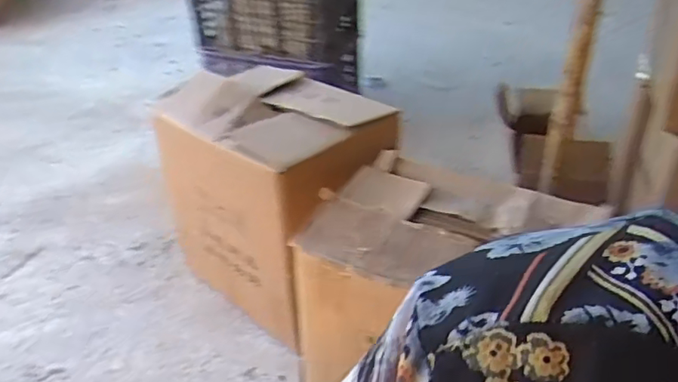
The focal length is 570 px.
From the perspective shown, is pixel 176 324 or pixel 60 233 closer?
pixel 176 324

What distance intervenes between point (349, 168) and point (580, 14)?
0.533 metres

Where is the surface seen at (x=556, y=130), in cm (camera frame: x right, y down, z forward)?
(46.8, -12.9, 123.4)

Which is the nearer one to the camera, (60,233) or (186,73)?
(60,233)

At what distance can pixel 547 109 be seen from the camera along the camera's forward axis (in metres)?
1.849

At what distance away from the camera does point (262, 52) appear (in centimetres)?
178.5

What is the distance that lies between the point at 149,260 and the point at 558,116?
101.0cm

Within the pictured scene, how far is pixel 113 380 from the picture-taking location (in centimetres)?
111.3

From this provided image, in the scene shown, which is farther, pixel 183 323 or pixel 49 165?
pixel 49 165

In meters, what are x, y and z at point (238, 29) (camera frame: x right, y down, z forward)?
(-0.314, -0.503, 1.786)

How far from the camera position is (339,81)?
1916mm

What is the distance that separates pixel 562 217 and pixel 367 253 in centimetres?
31.2

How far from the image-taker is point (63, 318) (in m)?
1.260

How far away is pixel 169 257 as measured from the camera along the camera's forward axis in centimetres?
140.4

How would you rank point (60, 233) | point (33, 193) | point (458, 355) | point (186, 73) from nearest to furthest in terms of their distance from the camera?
point (458, 355)
point (60, 233)
point (33, 193)
point (186, 73)

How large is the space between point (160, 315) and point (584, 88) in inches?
40.81

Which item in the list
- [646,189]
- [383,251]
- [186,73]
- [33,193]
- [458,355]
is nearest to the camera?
[458,355]

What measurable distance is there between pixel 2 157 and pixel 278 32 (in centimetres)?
98.6

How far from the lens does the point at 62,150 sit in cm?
189.1

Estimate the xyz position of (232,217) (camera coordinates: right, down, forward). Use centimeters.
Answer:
(-19.7, 5.0, 106.5)

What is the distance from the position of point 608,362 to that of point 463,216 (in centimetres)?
75.1

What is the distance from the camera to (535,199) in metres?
0.897

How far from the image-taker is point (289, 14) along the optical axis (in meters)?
1.709
